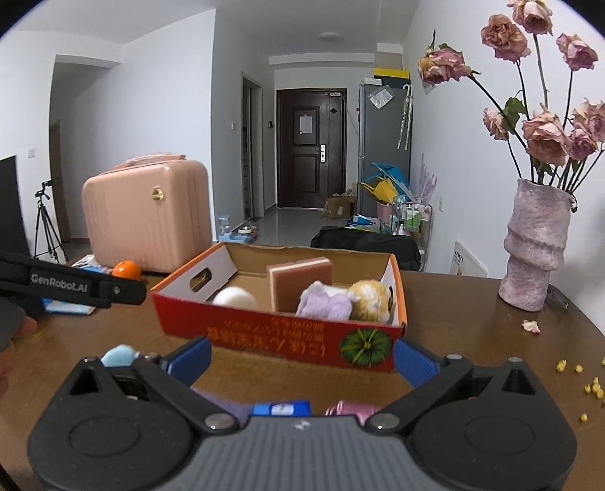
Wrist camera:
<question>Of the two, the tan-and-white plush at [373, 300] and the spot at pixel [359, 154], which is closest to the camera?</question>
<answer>the tan-and-white plush at [373, 300]</answer>
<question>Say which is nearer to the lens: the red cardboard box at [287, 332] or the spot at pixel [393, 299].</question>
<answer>the red cardboard box at [287, 332]</answer>
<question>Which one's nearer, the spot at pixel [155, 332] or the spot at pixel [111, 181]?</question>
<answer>the spot at pixel [155, 332]</answer>
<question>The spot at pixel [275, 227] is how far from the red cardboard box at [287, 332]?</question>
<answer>3.518 m</answer>
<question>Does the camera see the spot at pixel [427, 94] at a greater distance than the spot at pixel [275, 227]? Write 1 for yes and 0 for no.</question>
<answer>0</answer>
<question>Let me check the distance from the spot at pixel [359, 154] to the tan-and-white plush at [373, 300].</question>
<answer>2.802 m</answer>
